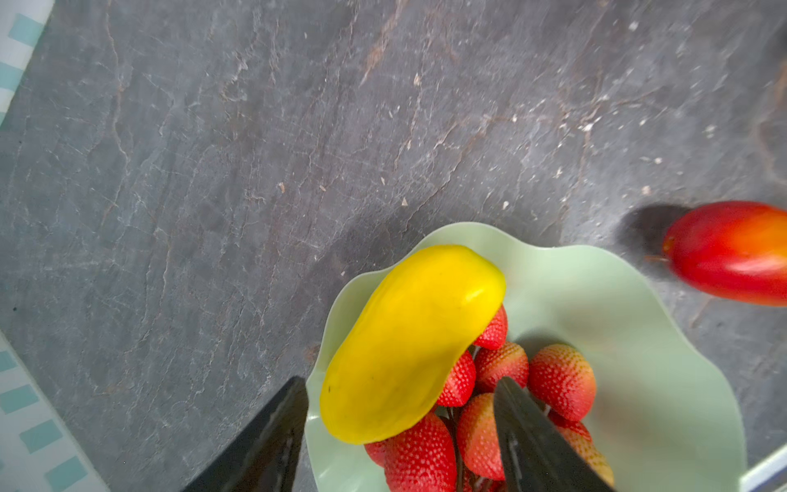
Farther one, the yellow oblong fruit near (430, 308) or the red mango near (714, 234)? red mango
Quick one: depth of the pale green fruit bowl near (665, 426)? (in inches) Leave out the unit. 5.8
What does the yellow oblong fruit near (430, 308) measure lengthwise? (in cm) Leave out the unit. 10.6
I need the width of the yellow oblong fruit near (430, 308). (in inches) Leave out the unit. 1.9
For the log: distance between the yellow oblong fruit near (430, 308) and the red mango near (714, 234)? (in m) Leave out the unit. 0.159
